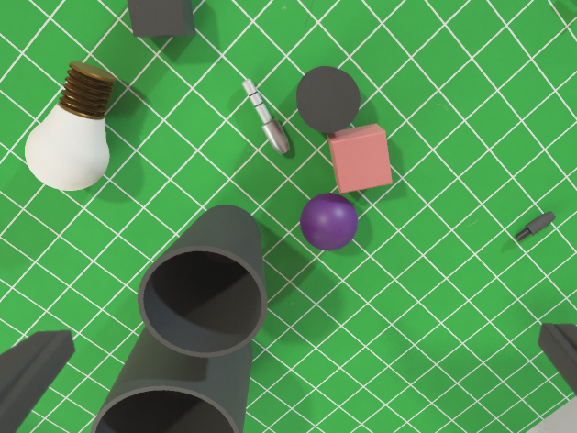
By my estimate, the plug @ (270, 124) is 289 millimeters from the camera.
Of the cap @ (327, 99) and the mug @ (174, 406), the one the claw is nearest to is the cap.
In the left-right direction, the block @ (360, 158) is displaced from the claw by 32 millimeters to the right.
The arm's lateral step to align the jaws with the cube @ (160, 15) is 81 millimeters to the left.
Distance from the claw tips to the ball @ (328, 221) is estimated at 188 millimeters.
The forward offset of the spot at (520, 90) from the gripper's fingertips along the gripper's axis is 226 millimeters.
To point right at the plug @ (270, 124), I need to shift 25 millimeters to the left and 9 millimeters up.
The distance between the lens and the bulb @ (73, 132) is 257 millimeters.
